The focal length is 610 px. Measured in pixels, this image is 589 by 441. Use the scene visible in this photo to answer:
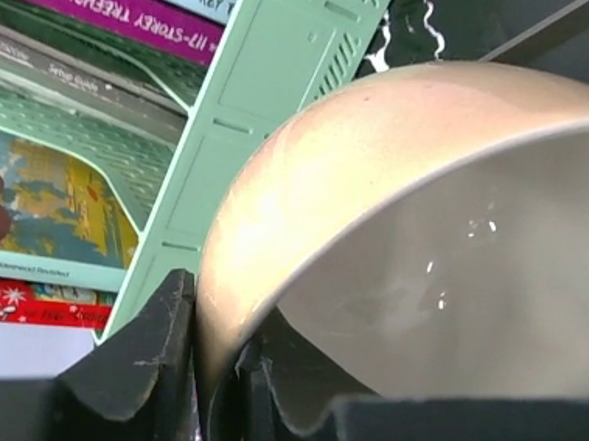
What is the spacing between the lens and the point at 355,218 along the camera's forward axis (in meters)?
0.096

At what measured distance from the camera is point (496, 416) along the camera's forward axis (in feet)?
0.116

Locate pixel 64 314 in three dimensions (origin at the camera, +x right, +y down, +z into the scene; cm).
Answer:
(-13.9, 5.7, 35.6)

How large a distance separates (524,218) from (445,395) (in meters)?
0.055

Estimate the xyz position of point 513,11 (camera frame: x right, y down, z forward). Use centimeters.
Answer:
(9.9, -9.5, 28.4)

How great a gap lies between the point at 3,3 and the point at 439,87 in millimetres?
351

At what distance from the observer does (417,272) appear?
0.182 m

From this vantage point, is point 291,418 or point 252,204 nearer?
point 291,418

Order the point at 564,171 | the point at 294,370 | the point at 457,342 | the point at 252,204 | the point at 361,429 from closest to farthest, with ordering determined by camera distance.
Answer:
1. the point at 361,429
2. the point at 294,370
3. the point at 252,204
4. the point at 564,171
5. the point at 457,342

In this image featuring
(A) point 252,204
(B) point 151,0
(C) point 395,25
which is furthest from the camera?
(C) point 395,25

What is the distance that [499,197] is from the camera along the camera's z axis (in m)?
0.170

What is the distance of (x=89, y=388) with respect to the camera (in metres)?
0.076

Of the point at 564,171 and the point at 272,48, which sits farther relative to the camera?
the point at 272,48

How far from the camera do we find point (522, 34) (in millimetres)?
278

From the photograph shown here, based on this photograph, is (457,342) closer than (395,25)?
Yes

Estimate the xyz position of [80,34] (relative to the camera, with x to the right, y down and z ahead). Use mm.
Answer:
(-144, -125, 392)

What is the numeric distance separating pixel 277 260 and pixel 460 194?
86 millimetres

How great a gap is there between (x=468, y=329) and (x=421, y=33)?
194mm

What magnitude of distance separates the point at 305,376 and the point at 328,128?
0.048m

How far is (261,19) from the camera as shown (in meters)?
0.314

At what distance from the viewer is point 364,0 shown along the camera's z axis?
0.339 meters

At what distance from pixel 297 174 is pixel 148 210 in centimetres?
29.3

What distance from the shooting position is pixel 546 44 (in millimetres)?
269
